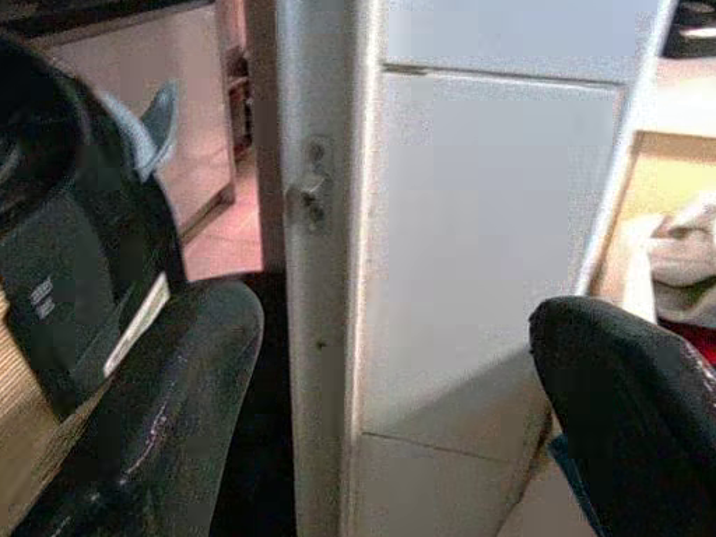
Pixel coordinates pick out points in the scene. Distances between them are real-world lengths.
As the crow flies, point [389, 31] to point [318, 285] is 165mm.
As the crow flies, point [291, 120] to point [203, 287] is 247mm.
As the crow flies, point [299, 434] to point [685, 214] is 308mm.
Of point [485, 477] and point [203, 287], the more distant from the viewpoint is point [485, 477].
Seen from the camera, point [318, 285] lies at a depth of 371mm.
